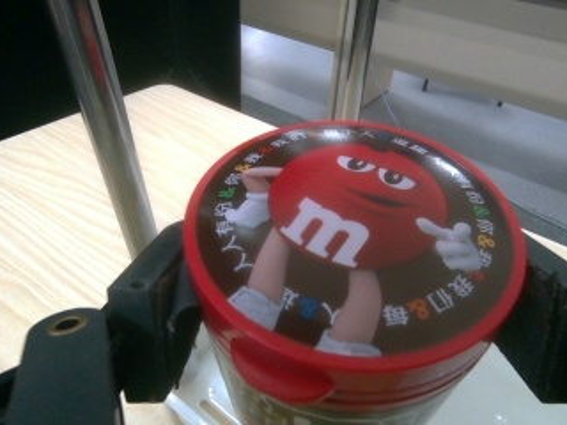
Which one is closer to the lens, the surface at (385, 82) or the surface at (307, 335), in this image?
surface at (307, 335)
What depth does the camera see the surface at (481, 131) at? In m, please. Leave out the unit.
1.91
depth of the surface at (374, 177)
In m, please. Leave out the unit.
0.08
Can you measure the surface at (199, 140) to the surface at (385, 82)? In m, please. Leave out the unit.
1.91
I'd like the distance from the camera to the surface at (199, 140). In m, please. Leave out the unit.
0.48
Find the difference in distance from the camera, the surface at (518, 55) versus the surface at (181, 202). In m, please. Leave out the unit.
0.97
